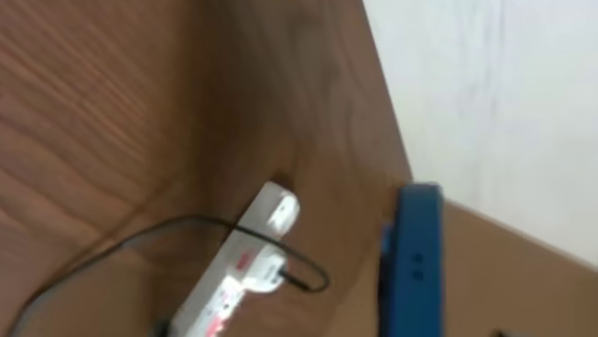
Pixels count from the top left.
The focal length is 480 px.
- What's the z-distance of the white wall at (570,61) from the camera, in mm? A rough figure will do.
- The camera is 402 millimeters from the white wall at (570,61).
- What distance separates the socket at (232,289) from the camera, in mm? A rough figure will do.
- Roughly 495 millimeters from the viewpoint.
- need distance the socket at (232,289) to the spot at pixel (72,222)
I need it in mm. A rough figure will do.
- Looks like 195 millimeters.
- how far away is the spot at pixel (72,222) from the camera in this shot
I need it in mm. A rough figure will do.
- Close to 344 millimeters.
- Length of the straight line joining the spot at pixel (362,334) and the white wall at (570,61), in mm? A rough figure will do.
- The distance is about 587 millimeters.
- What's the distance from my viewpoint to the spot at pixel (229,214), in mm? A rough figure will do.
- Estimated at 486 millimeters.
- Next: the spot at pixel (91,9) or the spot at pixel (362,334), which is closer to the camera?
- The spot at pixel (91,9) is nearer.
